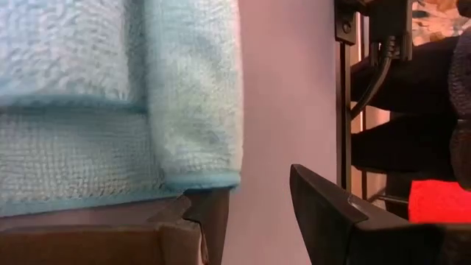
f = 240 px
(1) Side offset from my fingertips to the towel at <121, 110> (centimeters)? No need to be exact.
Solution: 5 centimeters to the left
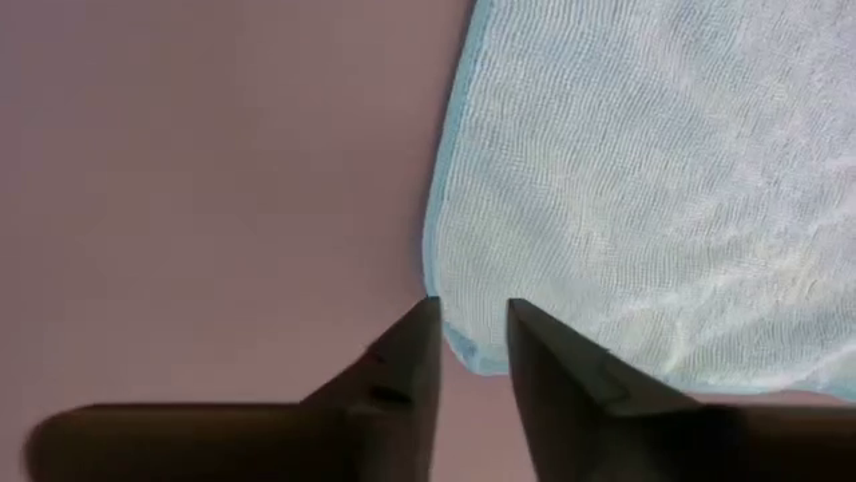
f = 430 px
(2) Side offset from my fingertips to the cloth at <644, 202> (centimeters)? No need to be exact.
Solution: 9 centimeters to the right
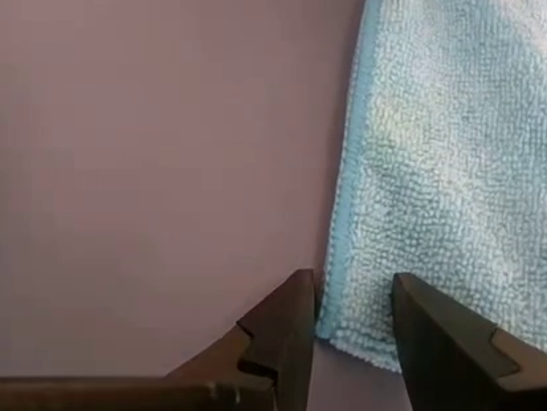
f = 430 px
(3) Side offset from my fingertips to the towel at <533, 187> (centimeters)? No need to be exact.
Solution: 5 centimeters to the right
